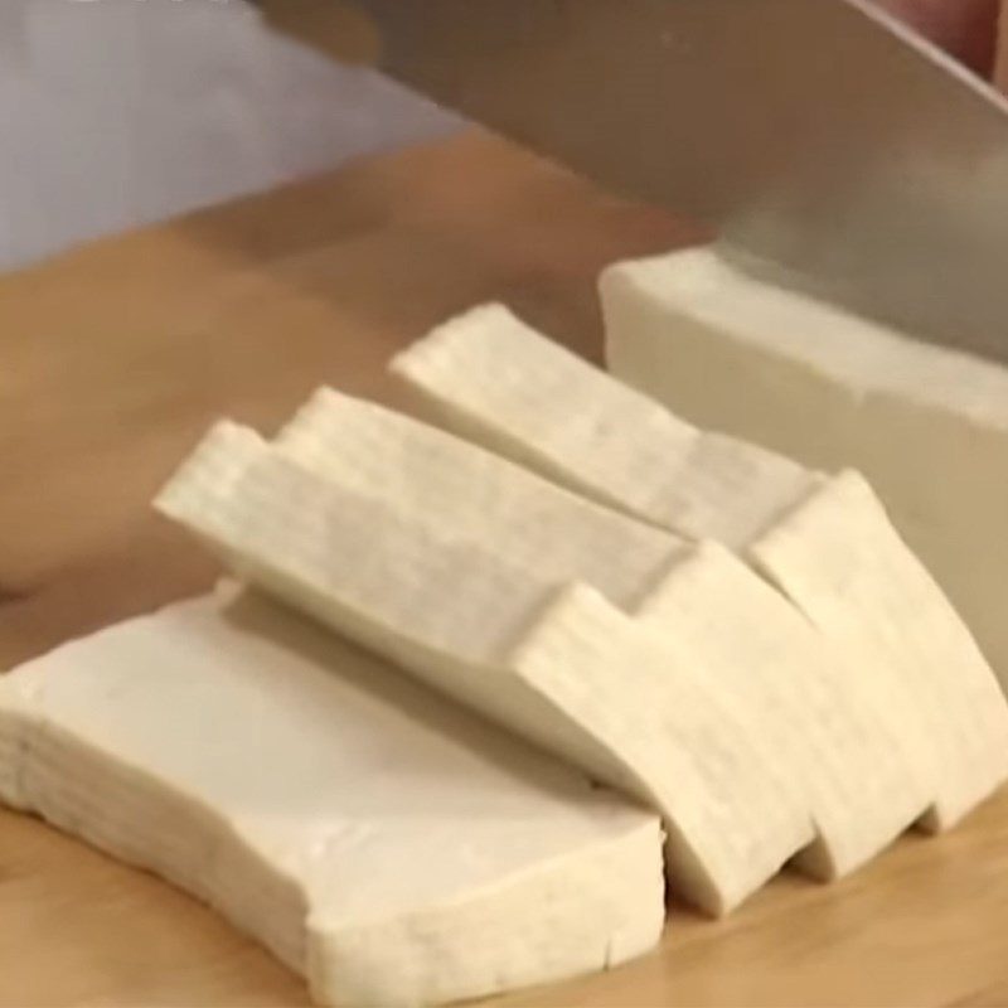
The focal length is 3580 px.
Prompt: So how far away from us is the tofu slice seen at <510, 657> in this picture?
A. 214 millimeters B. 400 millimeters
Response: B. 400 millimeters

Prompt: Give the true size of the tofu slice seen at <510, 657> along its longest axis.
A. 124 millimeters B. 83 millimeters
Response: B. 83 millimeters

